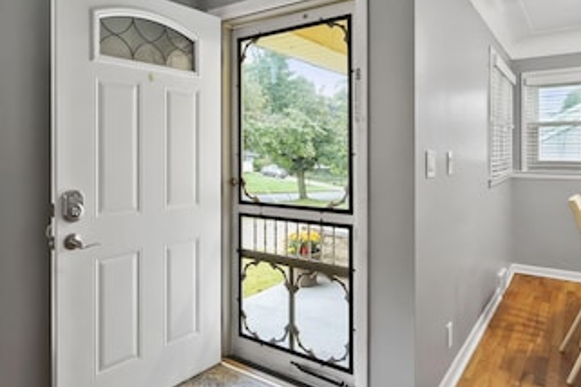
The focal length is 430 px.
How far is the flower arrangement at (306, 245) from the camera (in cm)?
239.5
